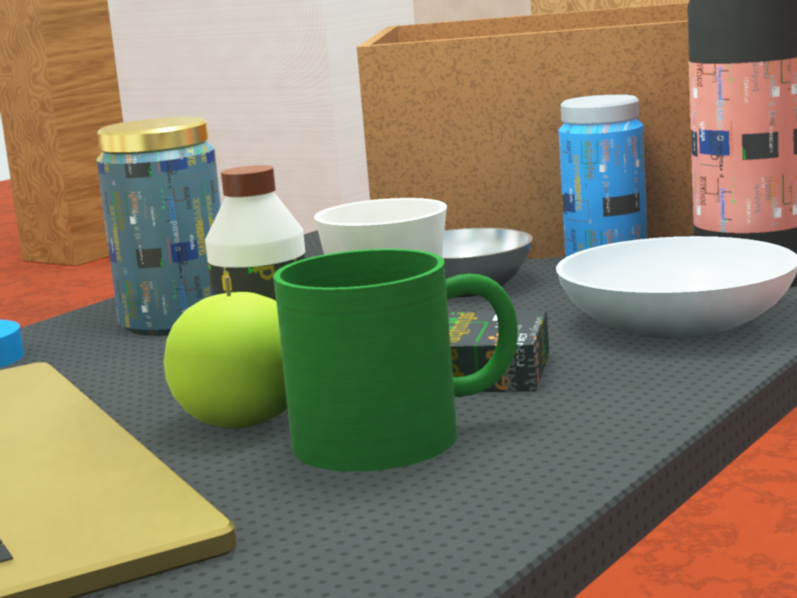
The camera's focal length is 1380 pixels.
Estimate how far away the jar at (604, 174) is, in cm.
98.1
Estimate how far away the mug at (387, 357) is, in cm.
70.2
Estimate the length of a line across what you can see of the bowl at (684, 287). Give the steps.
Real size ≈ 13.0 cm
Edges: (563, 287), (788, 287)
Size in the image = 788 - 563 = 225 px
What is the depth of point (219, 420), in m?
0.709
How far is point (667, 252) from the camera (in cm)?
91.0
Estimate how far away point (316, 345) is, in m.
0.644
